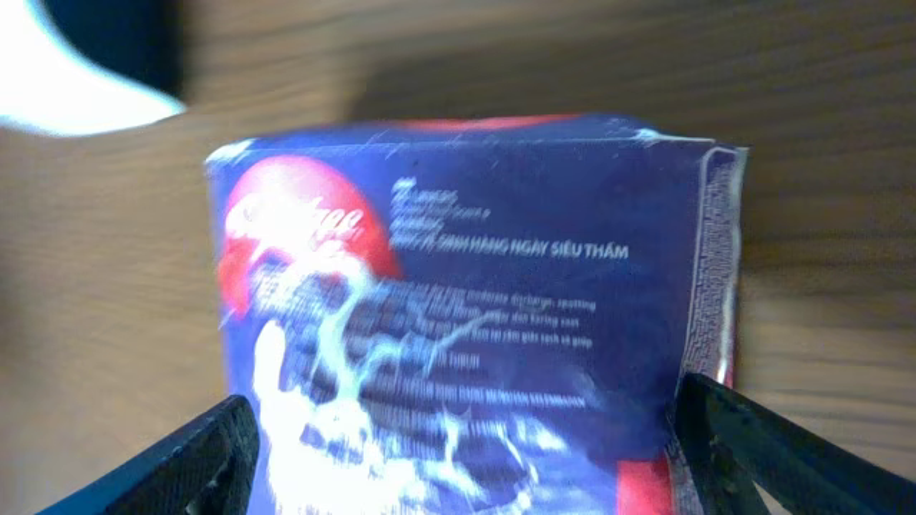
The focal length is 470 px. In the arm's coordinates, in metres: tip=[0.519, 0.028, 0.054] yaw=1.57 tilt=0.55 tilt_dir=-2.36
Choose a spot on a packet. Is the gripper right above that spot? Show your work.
Packet: at (478, 265)
Spot straight below the gripper: (457, 421)
Offset right in the image: about 0.004 m
Offset up in the image: about 0.033 m
Image right, in the arm's axes = (cos(yaw), sin(yaw)) = (cos(1.57), sin(1.57)) = (0.001, 1.000)
Image up, in the arm's axes = (-sin(yaw), cos(yaw)) = (-1.000, 0.001)
Move = offset right * image right + offset up * image up = 0.004 * (0.001, 1.000) + 0.033 * (-1.000, 0.001) = (-0.033, 0.004) m
Goal = tip + move = (0.519, 0.028) + (-0.033, 0.004) = (0.486, 0.032) m
Distance to move = sqrt((-0.033)^2 + 0.004^2) = 0.033 m
Lined up (within 0.02 m)? 0.033 >= 0.02, so no
